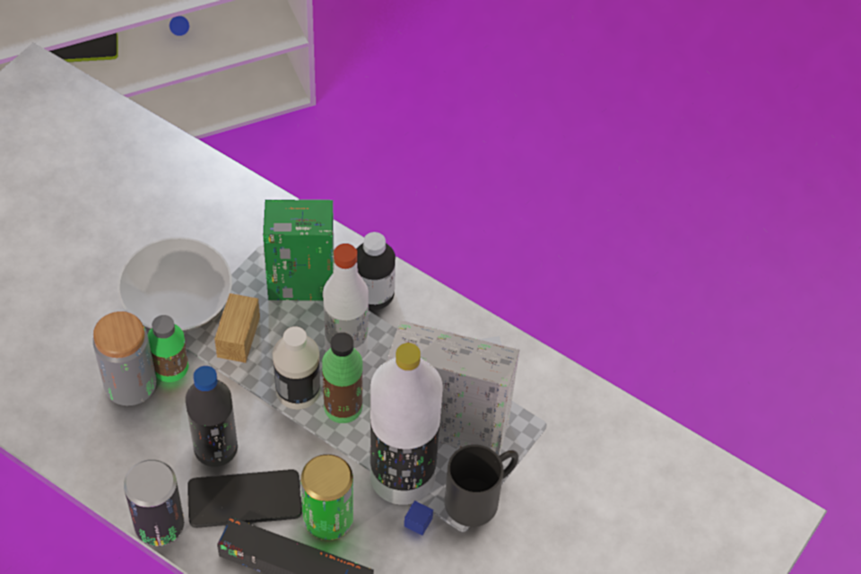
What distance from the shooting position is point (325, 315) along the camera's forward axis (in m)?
2.253

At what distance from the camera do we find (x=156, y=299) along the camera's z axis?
2369mm

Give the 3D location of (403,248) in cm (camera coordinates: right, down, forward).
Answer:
(-5.3, -7.4, 324.0)

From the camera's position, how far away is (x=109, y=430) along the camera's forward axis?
225.6 centimetres

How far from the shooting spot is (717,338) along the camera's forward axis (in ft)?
10.332

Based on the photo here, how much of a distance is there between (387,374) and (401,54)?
163.2 centimetres

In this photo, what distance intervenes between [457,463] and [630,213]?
1.248 meters

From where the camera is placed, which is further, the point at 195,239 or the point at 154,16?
the point at 154,16

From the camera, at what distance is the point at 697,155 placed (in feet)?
11.141

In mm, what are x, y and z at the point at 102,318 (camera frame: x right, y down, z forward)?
(-432, 42, 2192)

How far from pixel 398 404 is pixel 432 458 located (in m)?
0.163

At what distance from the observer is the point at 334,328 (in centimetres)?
225.2

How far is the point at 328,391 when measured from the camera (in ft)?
7.262

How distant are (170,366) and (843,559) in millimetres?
1301

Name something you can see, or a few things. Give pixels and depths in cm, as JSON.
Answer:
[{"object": "bottle", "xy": [343, 379], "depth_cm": 217.5}]

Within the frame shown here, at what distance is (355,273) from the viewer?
7.142 ft

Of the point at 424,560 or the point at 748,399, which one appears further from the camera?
the point at 748,399

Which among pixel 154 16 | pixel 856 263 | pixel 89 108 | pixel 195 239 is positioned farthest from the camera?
pixel 856 263
